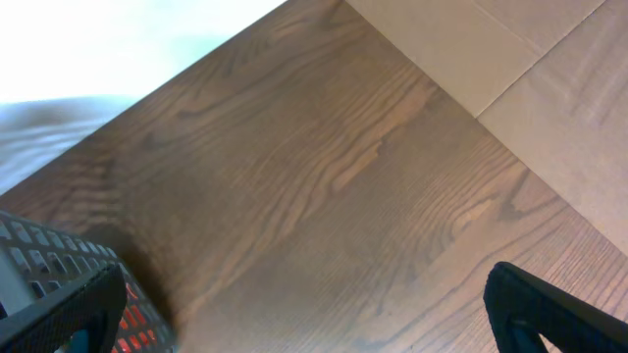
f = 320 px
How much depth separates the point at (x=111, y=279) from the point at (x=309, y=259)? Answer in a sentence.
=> I'd say 15.8 in.
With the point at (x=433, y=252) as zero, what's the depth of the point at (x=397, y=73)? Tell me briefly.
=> About 3.3 in.
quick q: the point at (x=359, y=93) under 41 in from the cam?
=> yes
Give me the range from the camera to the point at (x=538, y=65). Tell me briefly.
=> Somewhere near 15.8 in.
